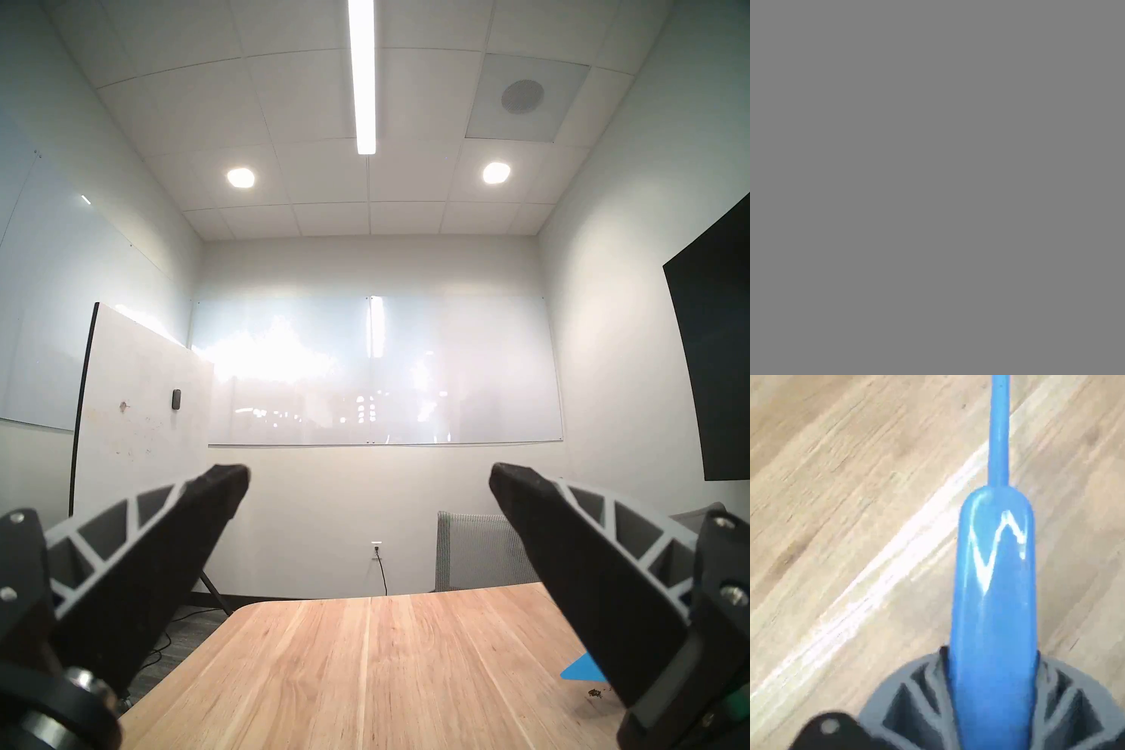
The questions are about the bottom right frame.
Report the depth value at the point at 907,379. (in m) About 0.256 m
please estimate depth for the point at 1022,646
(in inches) About 4.2 in
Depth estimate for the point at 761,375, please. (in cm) About 26.8 cm
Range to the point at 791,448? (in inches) About 9.7 in
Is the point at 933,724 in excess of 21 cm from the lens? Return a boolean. False
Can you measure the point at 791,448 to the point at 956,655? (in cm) About 19.5 cm
